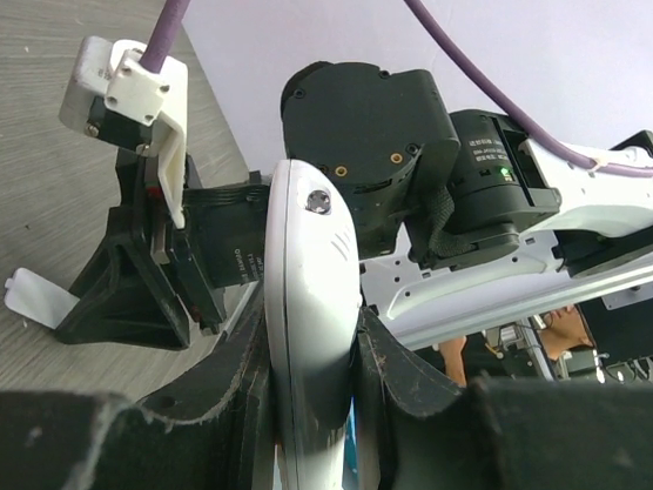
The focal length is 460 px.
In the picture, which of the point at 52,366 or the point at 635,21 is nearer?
the point at 52,366

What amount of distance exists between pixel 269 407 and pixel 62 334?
0.221m

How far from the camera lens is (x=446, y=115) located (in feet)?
0.601

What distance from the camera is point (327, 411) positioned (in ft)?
0.344

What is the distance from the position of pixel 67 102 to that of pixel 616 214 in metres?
0.350

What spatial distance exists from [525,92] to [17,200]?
680 millimetres

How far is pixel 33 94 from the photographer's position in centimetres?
32.8

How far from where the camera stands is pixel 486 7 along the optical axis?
26.14 inches

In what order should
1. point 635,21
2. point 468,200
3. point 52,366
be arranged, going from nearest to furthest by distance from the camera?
point 468,200 → point 52,366 → point 635,21

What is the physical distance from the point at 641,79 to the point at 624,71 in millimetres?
30

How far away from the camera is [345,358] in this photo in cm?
10.4

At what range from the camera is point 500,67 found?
693mm

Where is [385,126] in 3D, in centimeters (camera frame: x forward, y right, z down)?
(17.9, 2.3, -4.6)

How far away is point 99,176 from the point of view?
368mm

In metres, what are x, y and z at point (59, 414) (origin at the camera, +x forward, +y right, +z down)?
(0.032, -0.019, 0.012)

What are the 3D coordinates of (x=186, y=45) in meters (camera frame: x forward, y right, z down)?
(0.657, -0.199, -0.283)

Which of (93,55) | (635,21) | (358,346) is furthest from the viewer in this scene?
(635,21)

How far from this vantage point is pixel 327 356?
0.099 metres

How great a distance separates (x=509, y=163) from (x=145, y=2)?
1.692ft

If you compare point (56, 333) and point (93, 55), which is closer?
point (93, 55)

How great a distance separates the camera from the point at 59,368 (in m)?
0.270

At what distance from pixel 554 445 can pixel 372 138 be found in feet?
0.512

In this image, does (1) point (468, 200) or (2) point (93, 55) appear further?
(1) point (468, 200)
